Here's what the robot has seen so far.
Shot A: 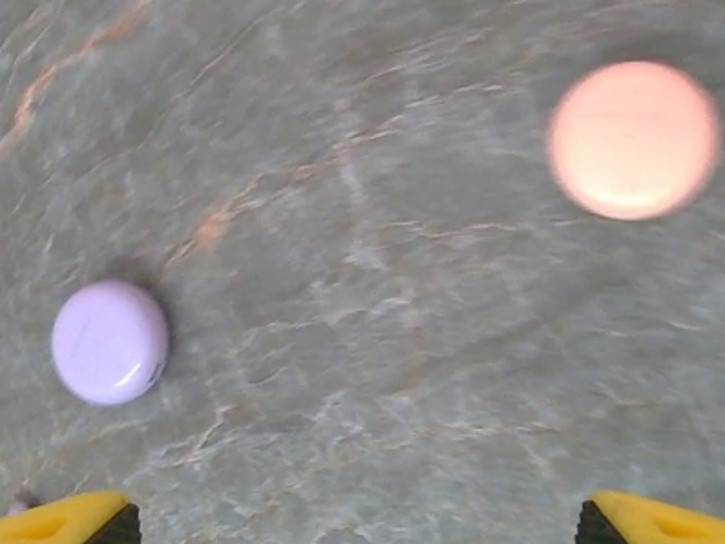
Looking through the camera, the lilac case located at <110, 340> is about 27.5 centimetres away.
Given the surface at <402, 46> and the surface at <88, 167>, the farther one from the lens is the surface at <88, 167>.
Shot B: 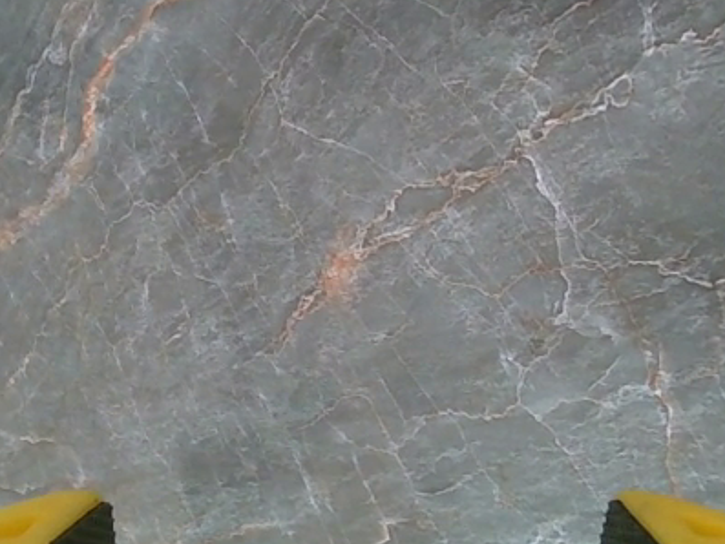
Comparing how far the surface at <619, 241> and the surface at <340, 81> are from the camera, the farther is the surface at <340, 81>.
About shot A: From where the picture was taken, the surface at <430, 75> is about 25.8 centimetres away.
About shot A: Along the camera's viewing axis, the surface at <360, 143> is 26.6 centimetres out.
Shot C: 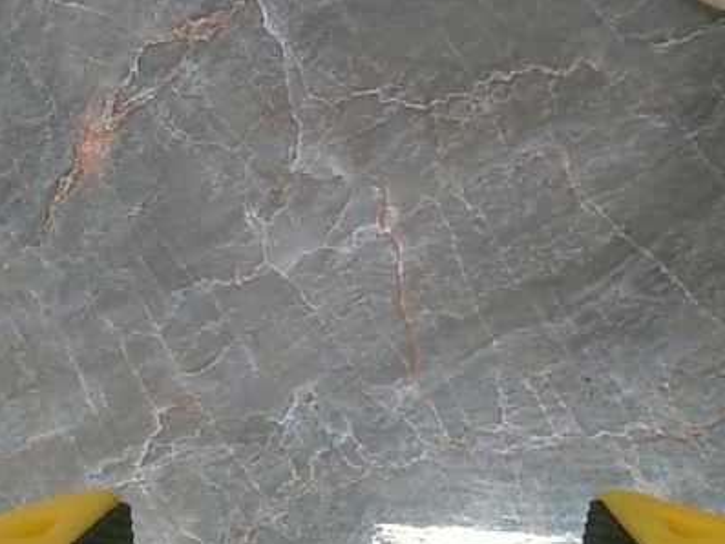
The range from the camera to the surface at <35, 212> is 19.7 centimetres.
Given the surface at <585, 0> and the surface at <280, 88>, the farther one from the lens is the surface at <280, 88>.
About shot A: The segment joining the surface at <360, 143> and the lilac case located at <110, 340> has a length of 12.3 centimetres.
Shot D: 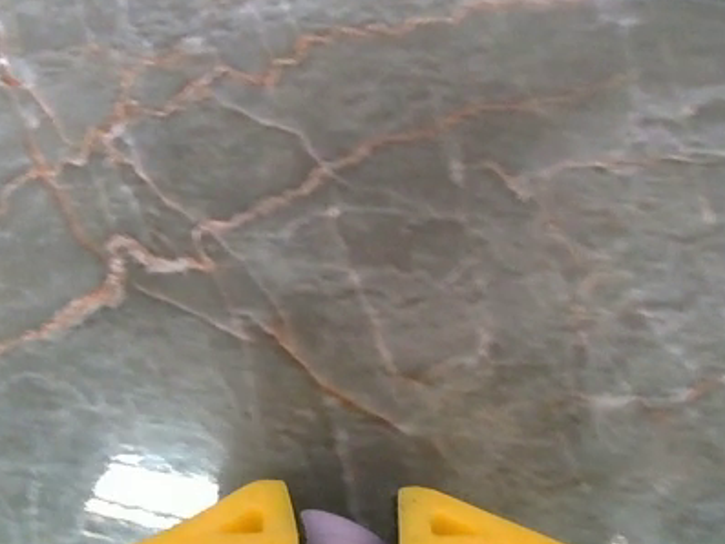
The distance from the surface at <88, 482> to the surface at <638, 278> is 7.9 centimetres.
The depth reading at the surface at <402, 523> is 8.0 centimetres.
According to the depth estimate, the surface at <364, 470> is 9.7 centimetres from the camera.
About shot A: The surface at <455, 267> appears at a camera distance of 25.3 centimetres.
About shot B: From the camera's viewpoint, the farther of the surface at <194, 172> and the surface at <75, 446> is the surface at <75, 446>.
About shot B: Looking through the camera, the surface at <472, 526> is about 18.6 centimetres away.
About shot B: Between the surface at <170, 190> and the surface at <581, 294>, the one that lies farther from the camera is the surface at <170, 190>.
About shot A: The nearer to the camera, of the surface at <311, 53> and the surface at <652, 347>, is the surface at <652, 347>.
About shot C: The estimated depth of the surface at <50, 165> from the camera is 19.1 centimetres.
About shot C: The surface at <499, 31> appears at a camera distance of 13.1 centimetres.
